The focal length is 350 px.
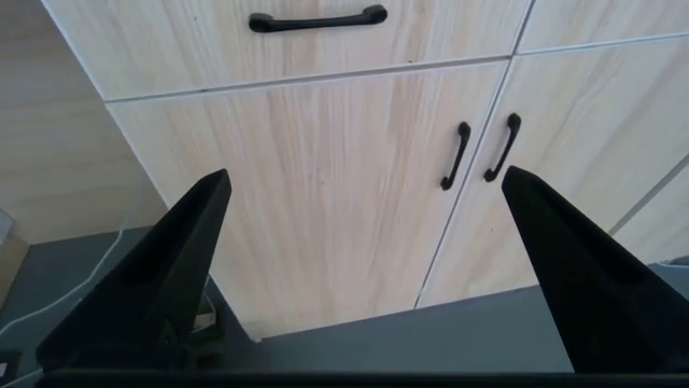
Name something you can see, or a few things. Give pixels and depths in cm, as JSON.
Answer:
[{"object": "cabinet doors", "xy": [322, 194], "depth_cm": 54.4}]

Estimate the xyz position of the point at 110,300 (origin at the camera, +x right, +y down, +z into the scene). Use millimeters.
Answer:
(-46, 21, 69)

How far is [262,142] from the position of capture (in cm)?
44.0

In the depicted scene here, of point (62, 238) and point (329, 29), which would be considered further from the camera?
point (62, 238)

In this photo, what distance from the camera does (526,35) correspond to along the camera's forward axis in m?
0.424

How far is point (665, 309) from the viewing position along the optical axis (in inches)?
2.75

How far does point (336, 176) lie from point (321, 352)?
656 mm

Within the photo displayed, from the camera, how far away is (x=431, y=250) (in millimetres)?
779

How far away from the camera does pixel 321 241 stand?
0.648 meters

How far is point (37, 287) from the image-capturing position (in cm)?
109.6

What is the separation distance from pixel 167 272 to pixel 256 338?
3.256 ft

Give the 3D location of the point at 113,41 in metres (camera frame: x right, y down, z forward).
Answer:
(-0.206, -0.135, 0.312)

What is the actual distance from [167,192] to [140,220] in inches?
34.34

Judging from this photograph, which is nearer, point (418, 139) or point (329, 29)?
point (329, 29)

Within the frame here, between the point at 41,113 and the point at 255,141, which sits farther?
the point at 41,113

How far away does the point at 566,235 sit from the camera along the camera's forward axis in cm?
9.0

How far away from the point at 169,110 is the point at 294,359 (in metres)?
0.812

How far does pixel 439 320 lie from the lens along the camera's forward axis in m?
1.019
